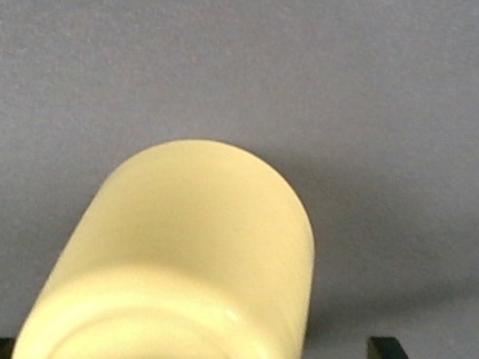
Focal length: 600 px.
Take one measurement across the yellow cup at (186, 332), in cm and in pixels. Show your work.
Physical size ≈ 5.5 cm
Endpoints: (34, 308), (300, 350)
Apparent size = √((300 − 34)² + (350 − 308)²) = 269 px
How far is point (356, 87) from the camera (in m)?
0.183
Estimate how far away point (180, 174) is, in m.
0.162
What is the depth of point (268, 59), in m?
0.182
